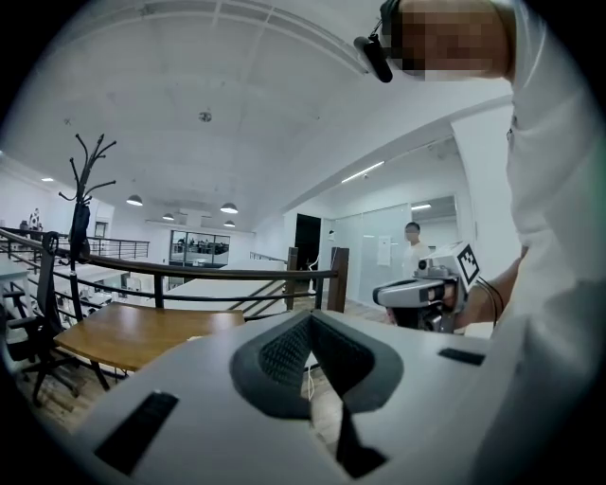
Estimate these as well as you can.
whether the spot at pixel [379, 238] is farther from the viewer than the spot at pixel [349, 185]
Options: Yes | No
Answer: No
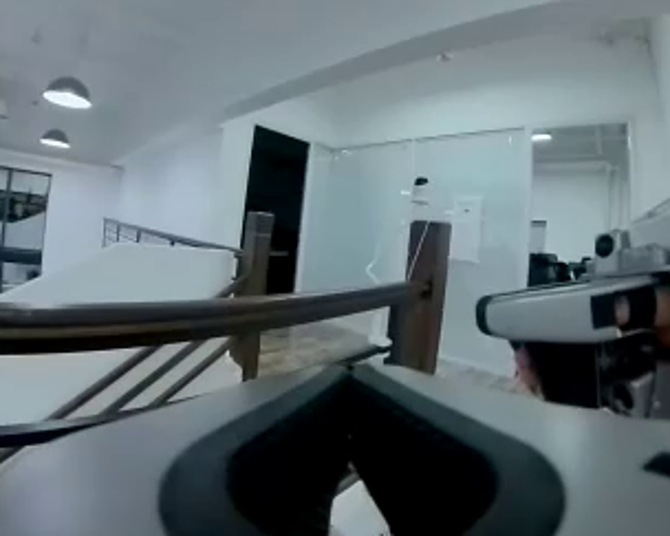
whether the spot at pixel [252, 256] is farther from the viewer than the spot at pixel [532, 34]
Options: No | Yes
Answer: Yes
